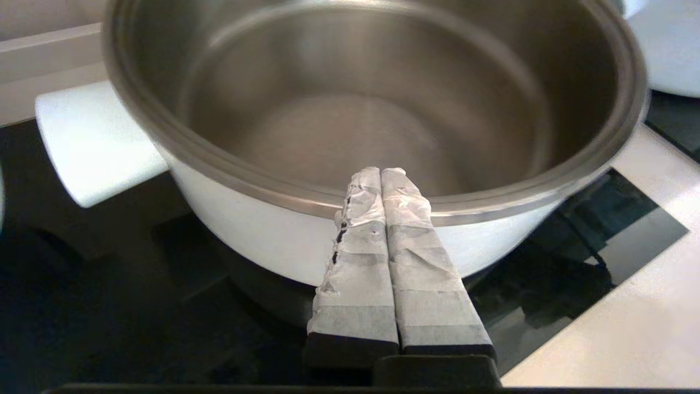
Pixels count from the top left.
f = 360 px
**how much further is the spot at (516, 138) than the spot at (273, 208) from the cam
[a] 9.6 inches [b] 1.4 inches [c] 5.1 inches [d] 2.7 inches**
[c]

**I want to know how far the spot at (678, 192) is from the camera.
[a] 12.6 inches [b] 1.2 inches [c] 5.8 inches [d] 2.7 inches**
[a]

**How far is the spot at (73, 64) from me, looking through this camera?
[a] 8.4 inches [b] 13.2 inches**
[b]

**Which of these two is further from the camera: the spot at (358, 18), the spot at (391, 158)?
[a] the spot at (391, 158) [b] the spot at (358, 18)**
[b]

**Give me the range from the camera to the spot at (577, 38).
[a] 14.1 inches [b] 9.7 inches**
[b]

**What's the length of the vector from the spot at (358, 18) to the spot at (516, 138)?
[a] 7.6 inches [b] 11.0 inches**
[a]

